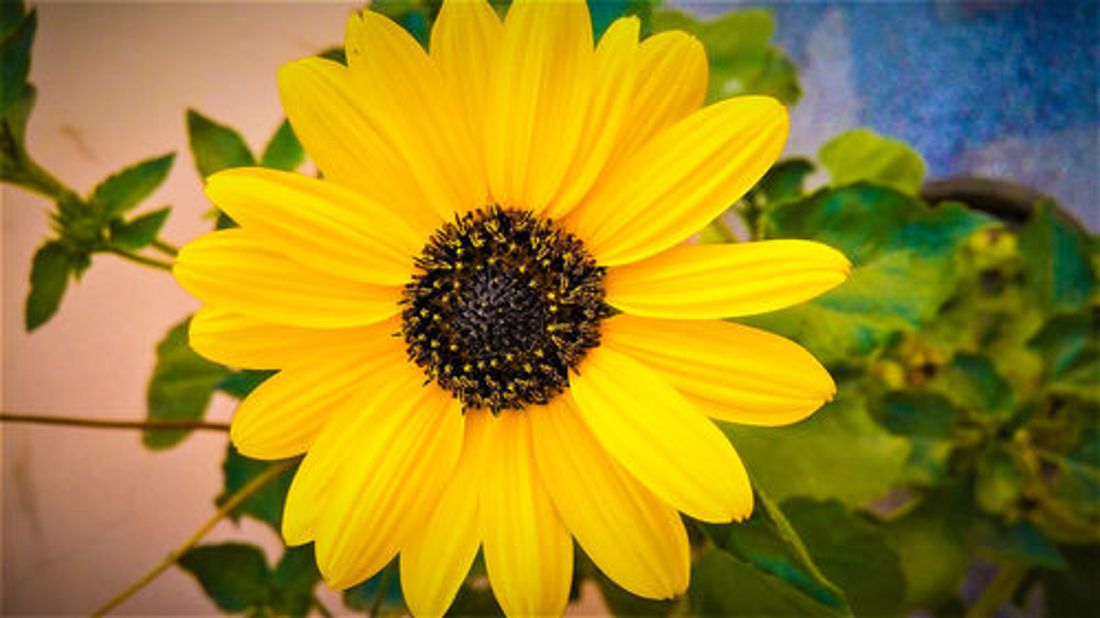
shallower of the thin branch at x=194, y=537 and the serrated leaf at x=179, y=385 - The thin branch
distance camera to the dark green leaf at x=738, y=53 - 0.172 m
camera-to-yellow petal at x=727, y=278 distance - 0.115 m
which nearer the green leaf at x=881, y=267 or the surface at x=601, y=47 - The surface at x=601, y=47
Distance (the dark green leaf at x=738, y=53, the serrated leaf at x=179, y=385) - 0.099 m
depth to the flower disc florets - 0.130 m
